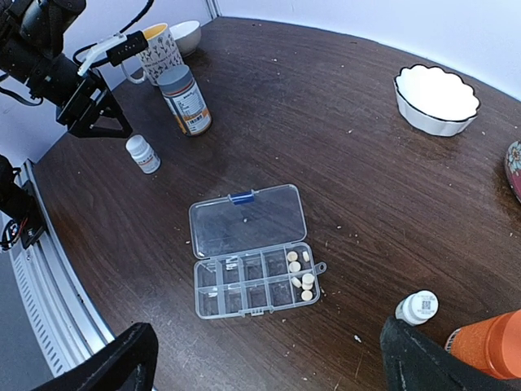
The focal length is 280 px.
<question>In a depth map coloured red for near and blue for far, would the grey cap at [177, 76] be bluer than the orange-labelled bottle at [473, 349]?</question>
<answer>yes</answer>
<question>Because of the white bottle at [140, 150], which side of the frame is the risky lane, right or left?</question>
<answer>left</answer>
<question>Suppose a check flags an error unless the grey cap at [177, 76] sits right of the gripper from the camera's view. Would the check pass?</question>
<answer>no</answer>
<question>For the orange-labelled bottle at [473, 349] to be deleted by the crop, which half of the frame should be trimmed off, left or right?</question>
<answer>right</answer>
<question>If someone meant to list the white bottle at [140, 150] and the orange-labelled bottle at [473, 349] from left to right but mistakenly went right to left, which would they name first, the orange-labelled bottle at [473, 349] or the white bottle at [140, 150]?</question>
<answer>the orange-labelled bottle</answer>
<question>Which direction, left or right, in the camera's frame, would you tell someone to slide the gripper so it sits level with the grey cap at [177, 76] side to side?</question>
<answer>left</answer>
